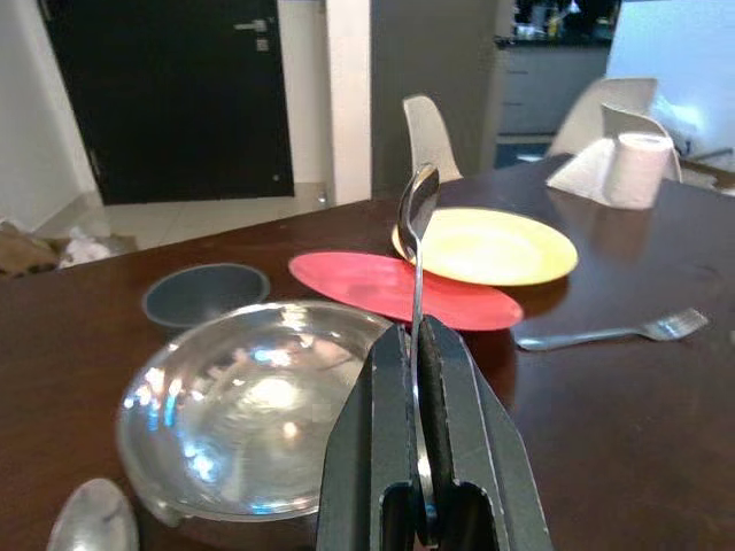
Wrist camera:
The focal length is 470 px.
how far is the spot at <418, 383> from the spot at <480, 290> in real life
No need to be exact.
396mm
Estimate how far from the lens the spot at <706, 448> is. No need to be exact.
315mm
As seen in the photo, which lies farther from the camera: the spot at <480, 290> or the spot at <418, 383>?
the spot at <480, 290>
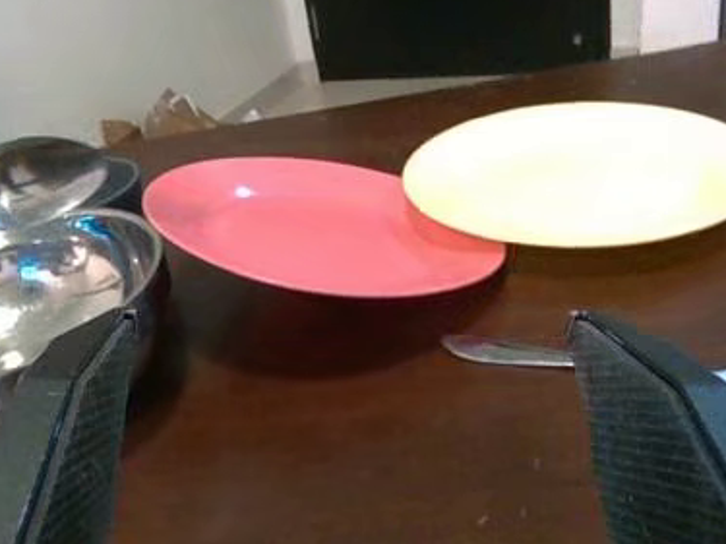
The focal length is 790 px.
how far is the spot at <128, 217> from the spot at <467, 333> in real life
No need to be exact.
184mm
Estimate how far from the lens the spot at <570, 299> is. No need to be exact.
402mm
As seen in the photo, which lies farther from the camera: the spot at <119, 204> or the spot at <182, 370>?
the spot at <119, 204>
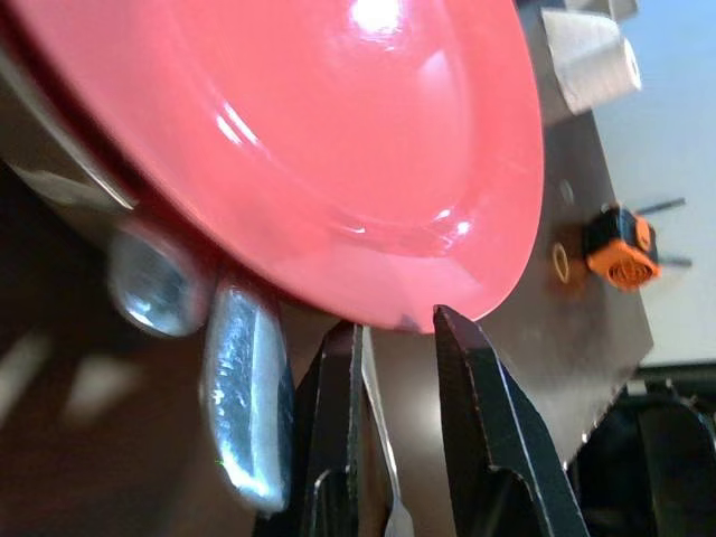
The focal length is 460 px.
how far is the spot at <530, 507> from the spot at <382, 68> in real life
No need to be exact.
137mm
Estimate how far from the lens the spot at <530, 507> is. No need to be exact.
61mm
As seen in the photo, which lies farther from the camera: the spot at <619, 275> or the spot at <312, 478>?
the spot at <619, 275>
